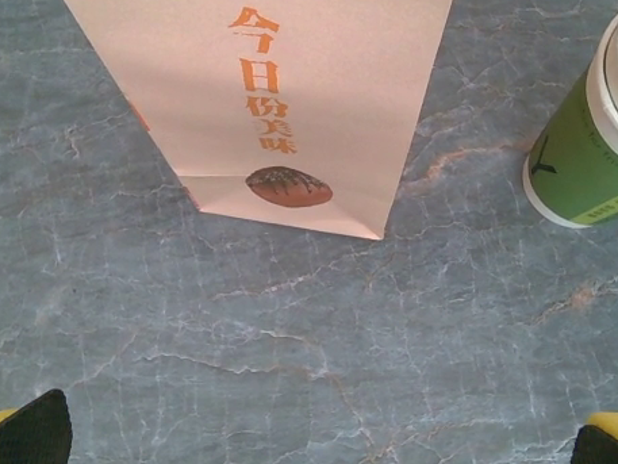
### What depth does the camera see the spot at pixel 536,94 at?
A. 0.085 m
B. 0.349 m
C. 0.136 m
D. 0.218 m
B

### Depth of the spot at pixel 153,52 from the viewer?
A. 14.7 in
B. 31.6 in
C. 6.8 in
C

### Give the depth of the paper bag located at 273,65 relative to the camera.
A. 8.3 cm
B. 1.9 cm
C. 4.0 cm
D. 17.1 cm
D

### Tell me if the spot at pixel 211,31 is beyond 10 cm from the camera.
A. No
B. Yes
B

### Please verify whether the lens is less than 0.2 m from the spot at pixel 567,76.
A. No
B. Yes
A

